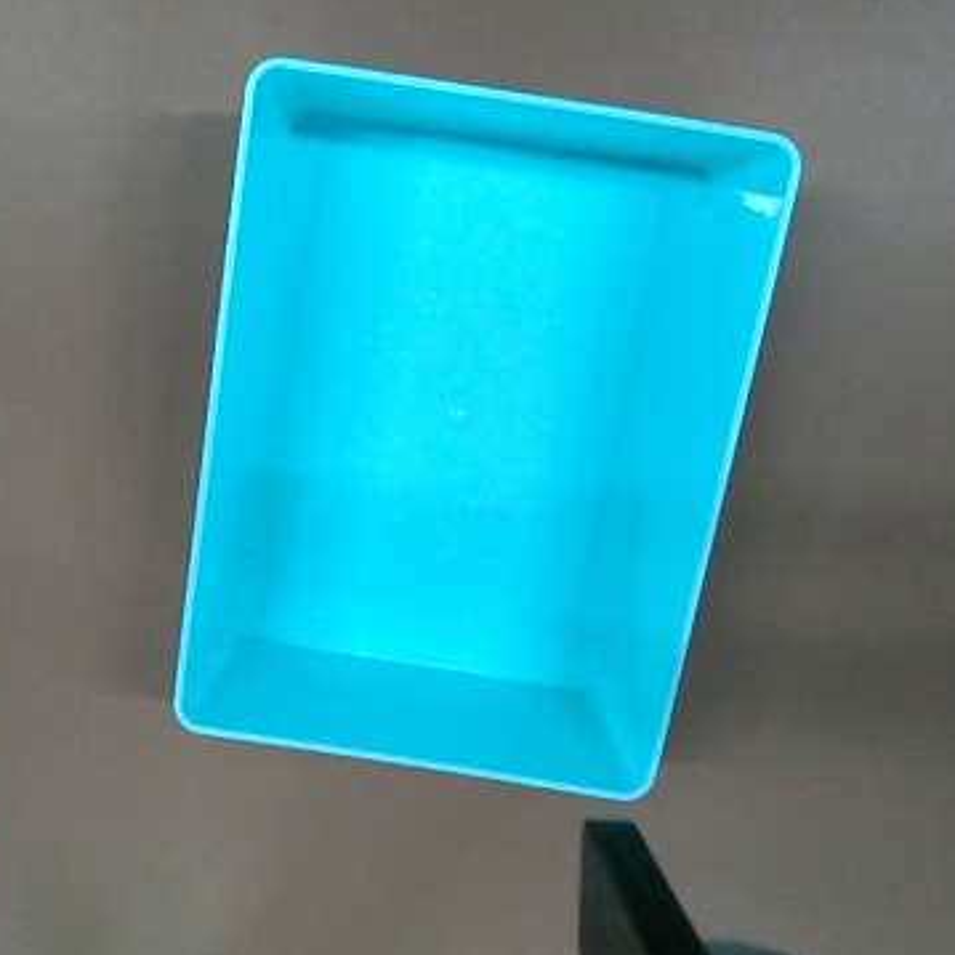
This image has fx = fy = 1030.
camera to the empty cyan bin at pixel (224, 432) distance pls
50.2 cm
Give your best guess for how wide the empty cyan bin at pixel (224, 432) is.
24.3 cm
